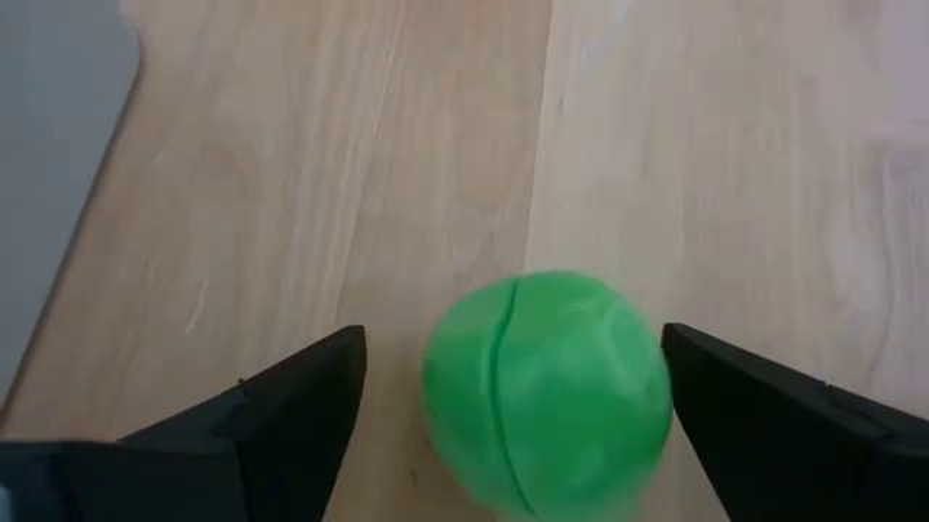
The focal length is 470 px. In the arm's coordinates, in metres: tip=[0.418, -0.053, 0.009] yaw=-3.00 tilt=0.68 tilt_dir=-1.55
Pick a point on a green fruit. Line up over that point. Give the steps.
Green fruit: pixel (549, 384)
Going straight down, the gripper lands at: (511, 342)
Error right in the picture ~ 0.000 m
Error up in the picture ~ -0.011 m
Picture right, in the arm's axes = (cos(yaw), sin(yaw)) = (cos(-3.00), sin(-3.00)) = (-0.990, -0.141)
Picture up, in the arm's axes = (-sin(yaw), cos(yaw)) = (0.141, -0.990)
Move = error right * picture right + error up * picture up = 0.000 * (-0.990, -0.141) + (-0.011) * (0.141, -0.990) = (-0.002, 0.011) m
Target = tip + move = (0.418, -0.053) + (-0.002, 0.011) = (0.416, -0.042) m
Distance to move = sqrt((-0.002)**2 + 0.011**2) = 0.011 m
Lined up before the move (within 0.02 m)? 0.011 < 0.02, so yes
